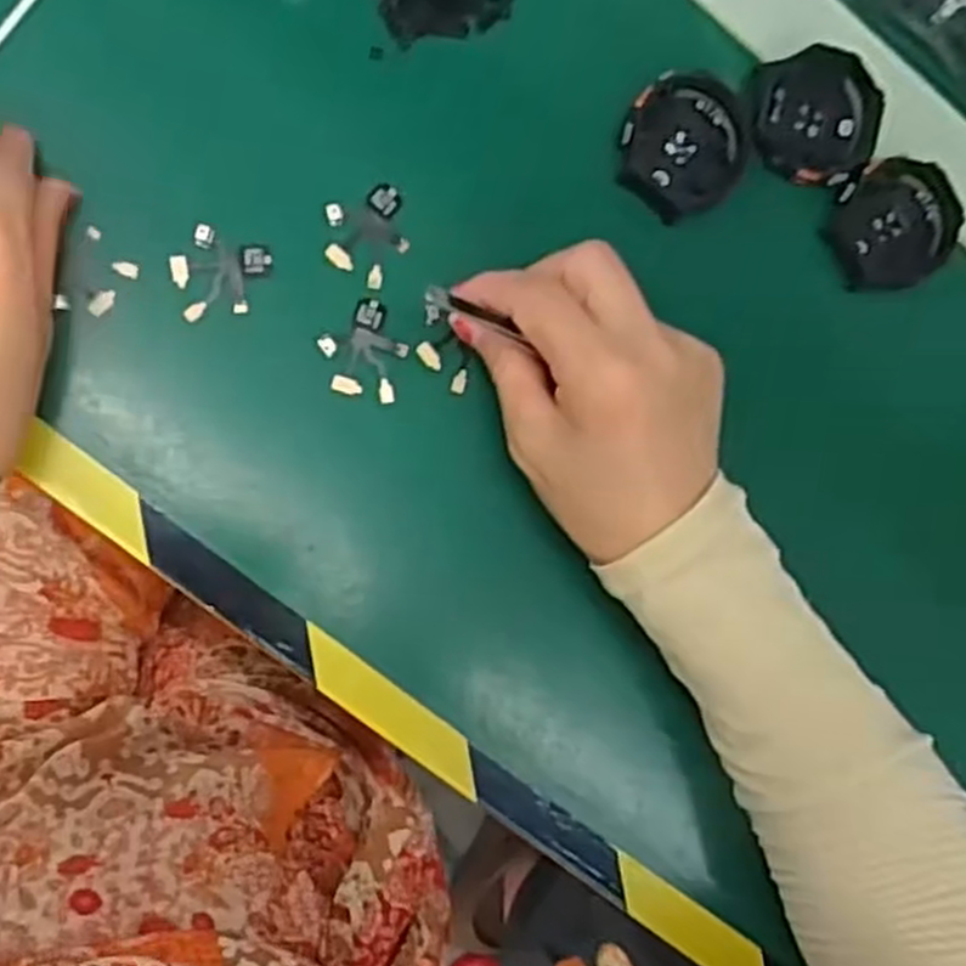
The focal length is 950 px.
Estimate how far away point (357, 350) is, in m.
0.34
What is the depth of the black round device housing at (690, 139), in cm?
36.1
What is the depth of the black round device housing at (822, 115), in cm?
36.8
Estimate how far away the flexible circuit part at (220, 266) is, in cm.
33.6
